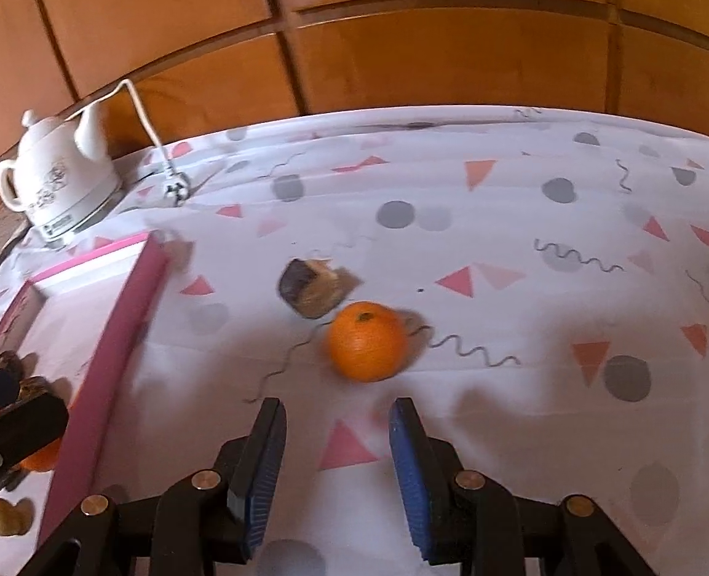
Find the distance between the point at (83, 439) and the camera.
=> 0.155m.
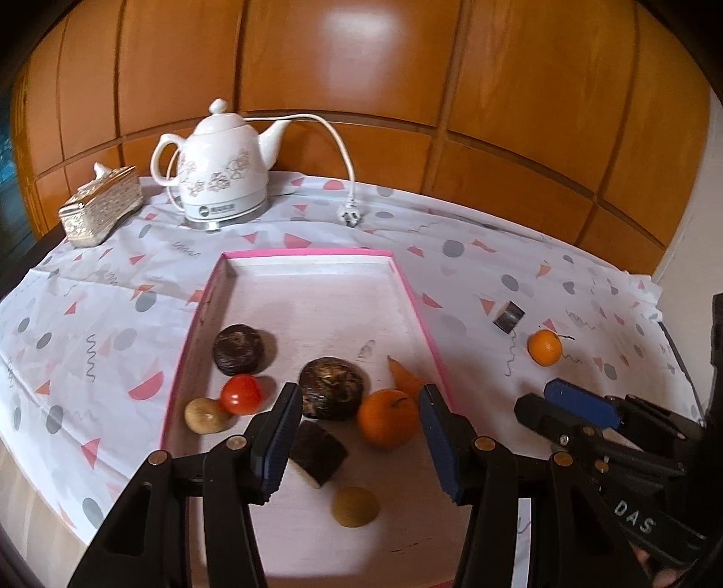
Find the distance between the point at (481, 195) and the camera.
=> 0.467m.
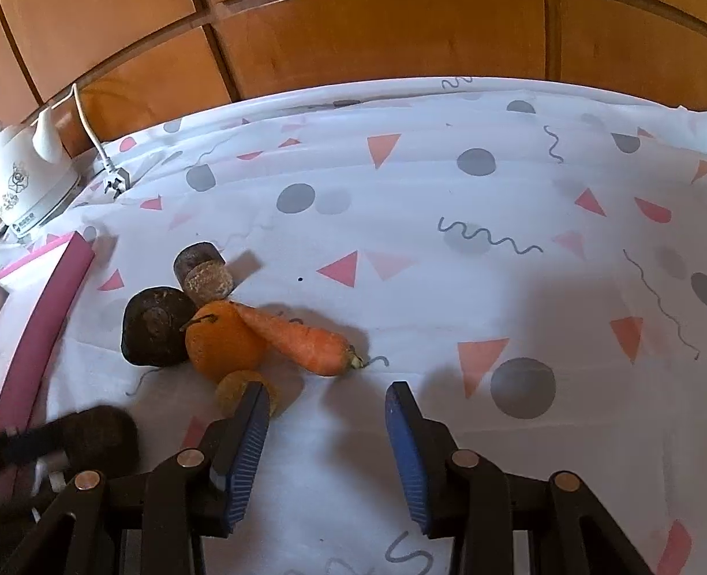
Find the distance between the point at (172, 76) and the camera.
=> 0.367m.
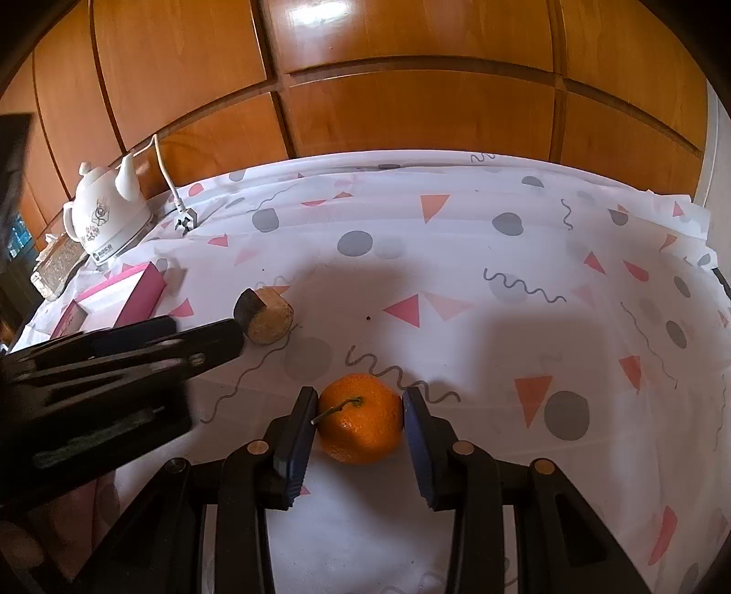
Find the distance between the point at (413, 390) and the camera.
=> 0.115m.
